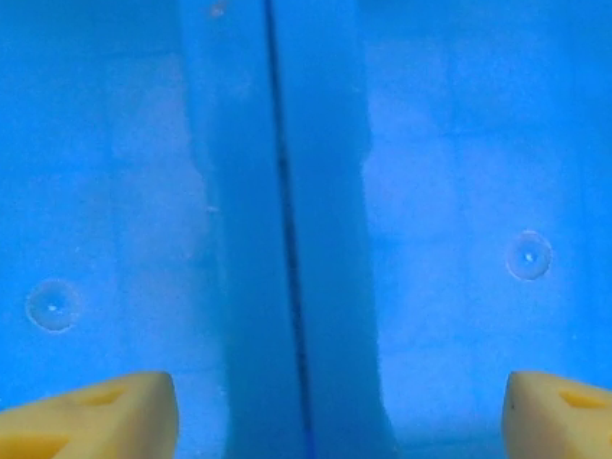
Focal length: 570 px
I need to know: is the spot at pixel (490, 295) nearer the camera than the spot at pixel (80, 416) is? (yes/no)
=> No.
From this vantage point, how far off is the spot at pixel (132, 80) (inches)?
=> I'd say 7.0 inches.
Work out how far the spot at pixel (490, 295) is from the spot at pixel (596, 381). Give it in inches.
=> roughly 1.9 inches
Let me know the depth of the spot at pixel (19, 16). Give it in inches.
=> About 6.9 inches.
quick q: the spot at pixel (406, 82) under 20 inches from the cam? (yes/no)
=> Yes.
Compute the depth of the spot at pixel (596, 381) in camera coordinates. Give it in inches.
=> Somewhere near 7.5 inches.
distance camera the spot at pixel (88, 95)
Give it in inches.
=> 7.0 inches from the camera.
